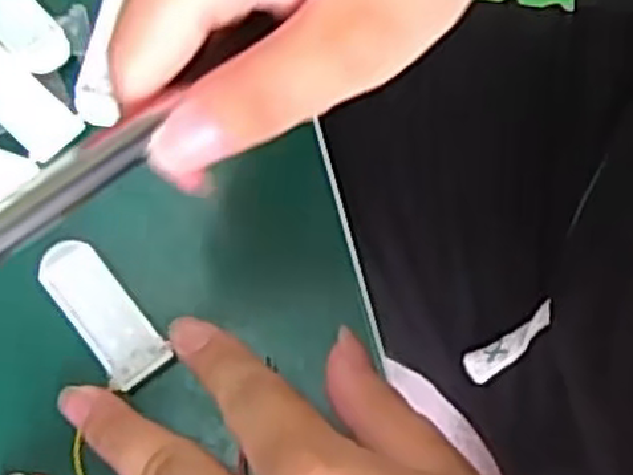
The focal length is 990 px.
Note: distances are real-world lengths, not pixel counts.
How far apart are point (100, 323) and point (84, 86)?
0.090 metres

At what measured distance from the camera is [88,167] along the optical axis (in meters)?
0.262

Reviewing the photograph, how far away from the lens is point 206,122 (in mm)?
271

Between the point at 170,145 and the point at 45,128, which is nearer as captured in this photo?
the point at 170,145

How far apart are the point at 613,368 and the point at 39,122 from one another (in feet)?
0.805

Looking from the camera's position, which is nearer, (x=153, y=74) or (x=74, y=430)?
(x=153, y=74)

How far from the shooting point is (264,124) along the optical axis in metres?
0.271

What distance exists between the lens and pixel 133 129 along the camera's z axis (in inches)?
10.55

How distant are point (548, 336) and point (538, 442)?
0.055 meters

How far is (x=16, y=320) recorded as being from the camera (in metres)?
0.334

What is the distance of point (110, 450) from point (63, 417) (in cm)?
2.7

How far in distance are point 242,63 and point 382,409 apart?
11.2 cm

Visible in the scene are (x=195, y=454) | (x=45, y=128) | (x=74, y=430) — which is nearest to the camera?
(x=195, y=454)

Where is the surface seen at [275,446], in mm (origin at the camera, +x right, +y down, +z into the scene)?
(-11, 56, 265)

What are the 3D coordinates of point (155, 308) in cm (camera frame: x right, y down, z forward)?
(-5.4, 2.4, 33.7)

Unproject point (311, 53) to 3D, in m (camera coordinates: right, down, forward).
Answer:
(-0.001, -0.048, 0.262)

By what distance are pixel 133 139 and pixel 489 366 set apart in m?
0.281

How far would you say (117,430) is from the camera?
1.021 ft

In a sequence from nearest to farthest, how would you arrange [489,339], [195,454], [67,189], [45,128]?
1. [67,189]
2. [195,454]
3. [45,128]
4. [489,339]

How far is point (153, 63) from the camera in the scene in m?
0.271

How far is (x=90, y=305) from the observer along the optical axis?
1.095 ft

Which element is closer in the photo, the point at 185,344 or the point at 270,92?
the point at 270,92

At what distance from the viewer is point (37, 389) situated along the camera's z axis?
0.328m
